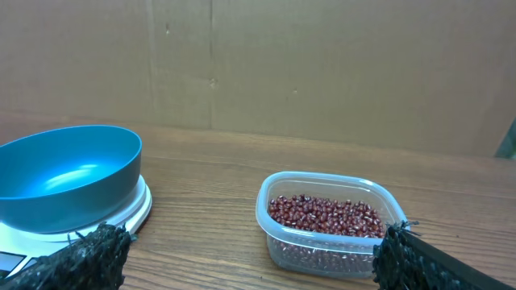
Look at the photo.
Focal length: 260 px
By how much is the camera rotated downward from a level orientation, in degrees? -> 26°
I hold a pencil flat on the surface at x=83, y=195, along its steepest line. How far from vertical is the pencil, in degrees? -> 12°
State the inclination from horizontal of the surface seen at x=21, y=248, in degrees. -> 18°
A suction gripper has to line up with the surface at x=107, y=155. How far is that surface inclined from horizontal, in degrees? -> 69°
